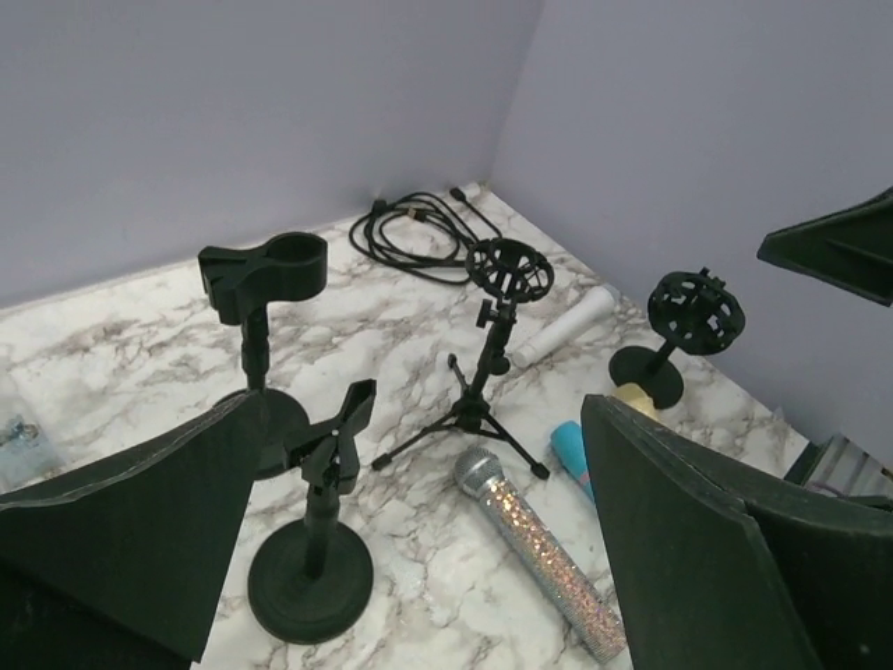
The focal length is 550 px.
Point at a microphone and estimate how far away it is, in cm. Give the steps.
Location: (479, 473)
Opposite edges: (524, 566), (557, 540)
Size in the image = √((557 - 524)² + (566 - 540)²) = 42 px
Actual size ≈ 4.1 cm
Depth = focal length × actual size / size in the image = 550 × 4.1 / 42 = 53.7 cm
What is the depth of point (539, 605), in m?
0.529
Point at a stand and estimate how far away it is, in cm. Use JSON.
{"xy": [507, 268], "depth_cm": 55.1}
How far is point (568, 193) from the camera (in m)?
0.981
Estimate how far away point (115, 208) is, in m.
0.636
